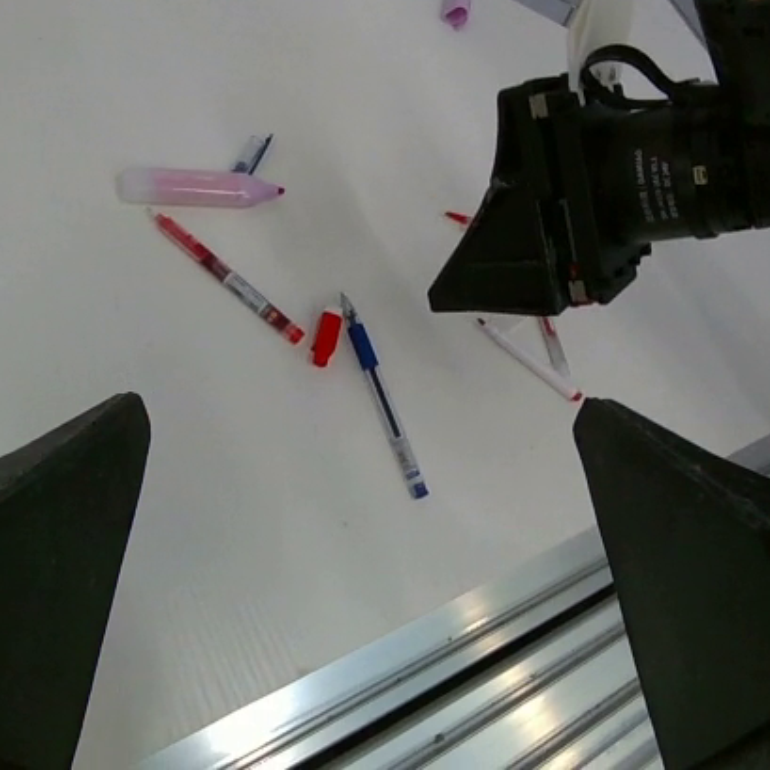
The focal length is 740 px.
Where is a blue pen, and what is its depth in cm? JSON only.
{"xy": [358, 336], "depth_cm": 45.7}
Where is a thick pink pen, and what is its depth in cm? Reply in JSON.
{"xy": [140, 185], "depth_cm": 44.9}
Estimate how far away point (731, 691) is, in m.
0.091
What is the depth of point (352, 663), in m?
0.372
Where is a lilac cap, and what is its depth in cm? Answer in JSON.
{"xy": [454, 12], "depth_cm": 66.8}
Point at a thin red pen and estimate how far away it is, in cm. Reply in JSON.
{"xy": [170, 224], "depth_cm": 44.6}
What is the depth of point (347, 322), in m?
0.466
